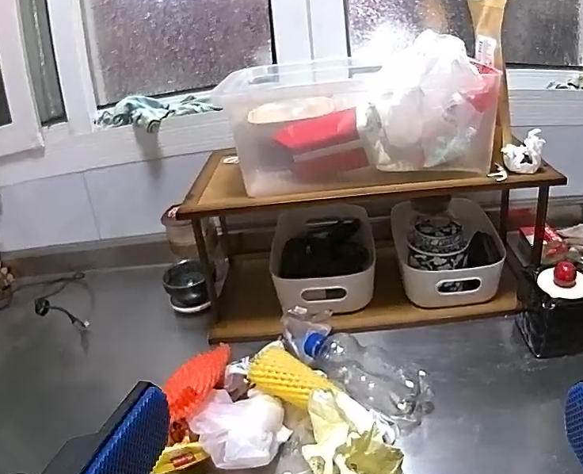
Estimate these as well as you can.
- Point column 15, row 202 vs point column 569, row 26, which is nearer the lens?
- point column 569, row 26
- How far does point column 556, row 292 lie from the point of view of this shot? In centimeters, please.
- about 50.8 centimeters
- Estimate the distance from the camera to point column 82, row 4. In centimeters, please.
- about 71.1 centimeters
- Give me the depth of point column 17, row 160. In centimeters, please.
- about 80.1 centimeters
- Please tell me the depth of point column 173, row 84 as seen from the camera. In centimeters, please.
- about 77.7 centimeters
- Depth reading at point column 44, row 73? In centimeters, please.
- about 74.8 centimeters
- I'd like to know the distance between point column 82, row 4 and point column 556, row 292. In centimeters, please.
- about 84.0 centimeters
